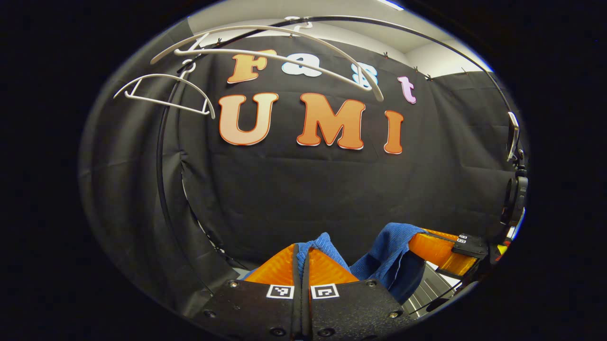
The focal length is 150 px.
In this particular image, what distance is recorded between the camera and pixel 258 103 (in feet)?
2.235

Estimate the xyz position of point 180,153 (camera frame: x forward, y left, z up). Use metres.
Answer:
(0.666, 0.718, 0.128)

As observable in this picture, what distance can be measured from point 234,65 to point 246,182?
2.670 ft

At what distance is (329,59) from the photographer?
0.704 meters

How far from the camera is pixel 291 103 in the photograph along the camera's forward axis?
0.704m

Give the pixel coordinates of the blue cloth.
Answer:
(386, 258)

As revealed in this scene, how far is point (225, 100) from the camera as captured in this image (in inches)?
25.96

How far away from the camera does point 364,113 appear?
0.762m

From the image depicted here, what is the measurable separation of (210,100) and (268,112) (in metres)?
0.380

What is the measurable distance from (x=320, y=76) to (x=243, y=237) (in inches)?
47.78

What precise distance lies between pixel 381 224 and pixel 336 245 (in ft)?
1.120

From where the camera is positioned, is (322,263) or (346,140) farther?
(346,140)

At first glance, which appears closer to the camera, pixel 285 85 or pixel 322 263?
pixel 322 263

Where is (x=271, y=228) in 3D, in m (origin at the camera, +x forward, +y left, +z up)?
(0.826, 0.186, -0.371)

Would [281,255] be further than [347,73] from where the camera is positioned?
No

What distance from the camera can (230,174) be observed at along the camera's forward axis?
75.9 centimetres

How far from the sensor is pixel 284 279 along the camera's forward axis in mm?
77

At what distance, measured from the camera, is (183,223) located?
0.634m
